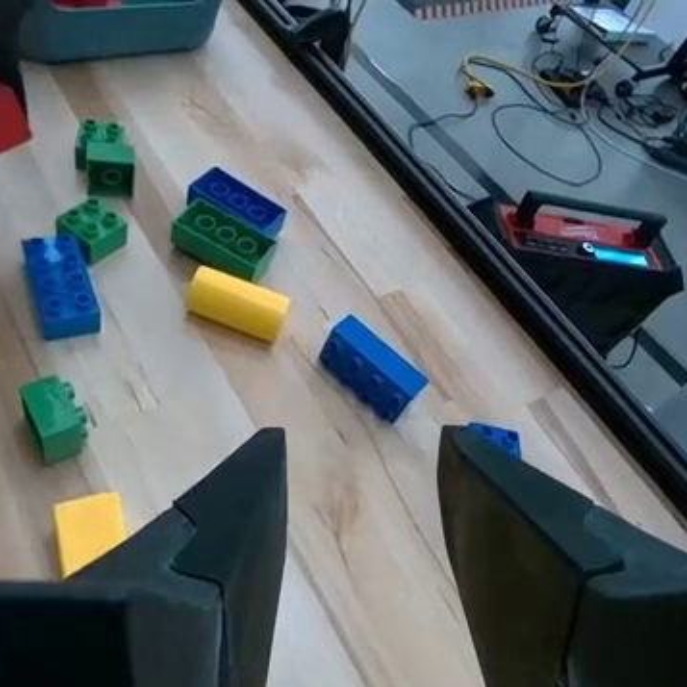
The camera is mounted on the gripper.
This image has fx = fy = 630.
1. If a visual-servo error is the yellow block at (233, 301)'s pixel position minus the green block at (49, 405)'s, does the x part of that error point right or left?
right
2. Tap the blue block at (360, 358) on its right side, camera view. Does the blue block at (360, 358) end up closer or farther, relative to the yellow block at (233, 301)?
closer
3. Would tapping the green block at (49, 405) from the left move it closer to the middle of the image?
yes
